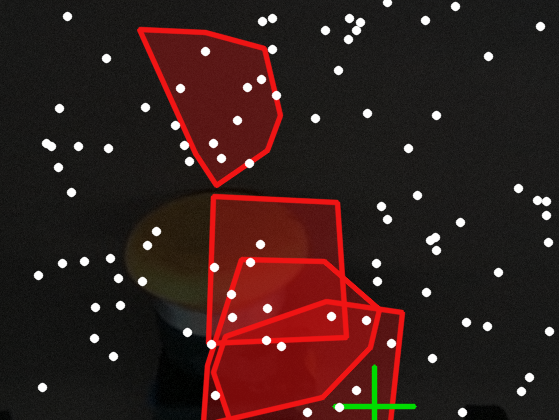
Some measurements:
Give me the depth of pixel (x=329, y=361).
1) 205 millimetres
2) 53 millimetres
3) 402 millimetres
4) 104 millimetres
1)
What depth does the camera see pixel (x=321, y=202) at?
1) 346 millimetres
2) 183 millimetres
2)
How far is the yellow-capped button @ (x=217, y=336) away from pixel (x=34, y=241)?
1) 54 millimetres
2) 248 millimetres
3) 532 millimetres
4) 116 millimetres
1)
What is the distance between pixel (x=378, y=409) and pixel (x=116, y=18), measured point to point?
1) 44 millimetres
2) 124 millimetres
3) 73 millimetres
2)
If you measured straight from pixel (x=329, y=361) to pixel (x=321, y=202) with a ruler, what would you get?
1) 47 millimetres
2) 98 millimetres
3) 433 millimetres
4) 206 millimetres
1)
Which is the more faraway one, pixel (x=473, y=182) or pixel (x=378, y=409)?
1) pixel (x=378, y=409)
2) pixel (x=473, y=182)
1)
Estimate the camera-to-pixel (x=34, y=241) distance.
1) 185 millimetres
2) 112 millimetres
1)
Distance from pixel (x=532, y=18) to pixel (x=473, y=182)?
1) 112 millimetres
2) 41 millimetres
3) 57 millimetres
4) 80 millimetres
2)
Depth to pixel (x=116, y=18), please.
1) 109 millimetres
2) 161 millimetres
2)
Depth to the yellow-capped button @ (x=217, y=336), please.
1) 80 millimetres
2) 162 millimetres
2)
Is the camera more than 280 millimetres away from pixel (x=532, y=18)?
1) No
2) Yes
1)
